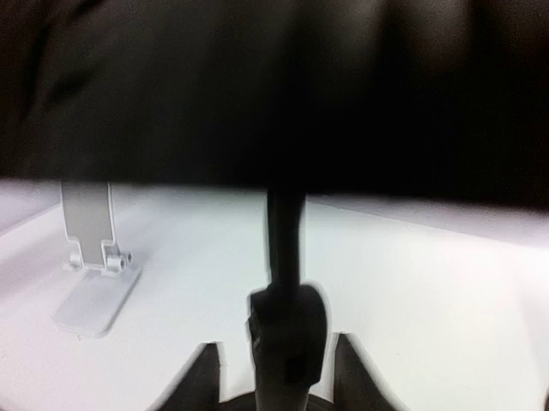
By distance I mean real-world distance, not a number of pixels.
est. distance the spot at pixel [245, 354] to the spot at pixel [75, 259] - 20.2 cm
dist the spot at pixel [340, 376] to the spot at pixel [264, 399] - 2.5 cm
the spot at pixel [200, 242] → the spot at pixel [30, 332] length - 23.5 cm
more distant of the spot at pixel [245, 354] / the spot at pixel [264, 399] - the spot at pixel [245, 354]
farthest of the spot at pixel [200, 242] and the spot at pixel [30, 332] - the spot at pixel [200, 242]
the spot at pixel [340, 376] range from camera - 8.1 cm
